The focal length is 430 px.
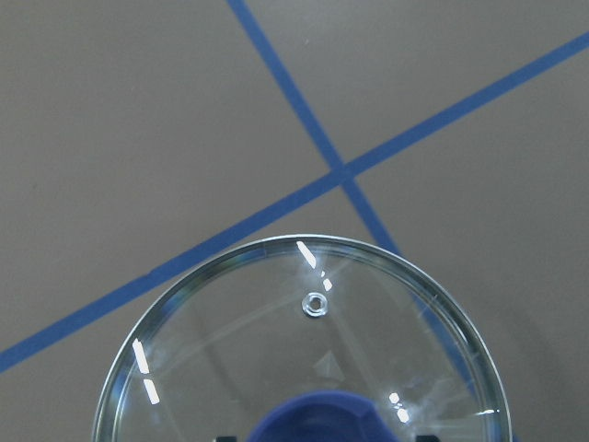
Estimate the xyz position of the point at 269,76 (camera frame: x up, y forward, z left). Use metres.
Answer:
(0.095, 0.277, 0.016)

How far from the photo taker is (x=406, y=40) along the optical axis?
290 mm

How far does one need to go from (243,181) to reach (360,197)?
7.4 centimetres

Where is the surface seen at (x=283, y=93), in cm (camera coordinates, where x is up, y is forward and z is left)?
(8.4, 27.6, 0.7)

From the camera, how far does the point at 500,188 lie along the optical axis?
280 mm

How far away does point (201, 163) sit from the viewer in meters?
0.27

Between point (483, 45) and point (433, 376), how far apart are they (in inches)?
8.81

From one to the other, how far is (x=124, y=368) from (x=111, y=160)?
12.8 centimetres

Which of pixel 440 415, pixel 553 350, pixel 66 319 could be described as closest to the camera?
pixel 440 415

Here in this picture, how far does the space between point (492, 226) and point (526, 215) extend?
0.03m

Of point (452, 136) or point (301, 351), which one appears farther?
point (452, 136)

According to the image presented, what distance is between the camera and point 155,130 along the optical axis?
26.5cm

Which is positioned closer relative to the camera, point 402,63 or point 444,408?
point 444,408

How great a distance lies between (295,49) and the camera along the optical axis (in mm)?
282

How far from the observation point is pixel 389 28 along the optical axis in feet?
0.95

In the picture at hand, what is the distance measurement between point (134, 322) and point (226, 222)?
3.09 inches

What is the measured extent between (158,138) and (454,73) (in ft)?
0.66

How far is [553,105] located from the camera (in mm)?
293

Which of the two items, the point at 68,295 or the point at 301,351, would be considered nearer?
the point at 301,351

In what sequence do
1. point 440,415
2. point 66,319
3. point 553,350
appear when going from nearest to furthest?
point 440,415, point 66,319, point 553,350

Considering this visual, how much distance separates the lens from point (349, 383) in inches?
8.66

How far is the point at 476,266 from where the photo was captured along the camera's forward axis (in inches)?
10.65

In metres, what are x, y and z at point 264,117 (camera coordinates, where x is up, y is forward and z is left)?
(0.067, 0.273, 0.019)
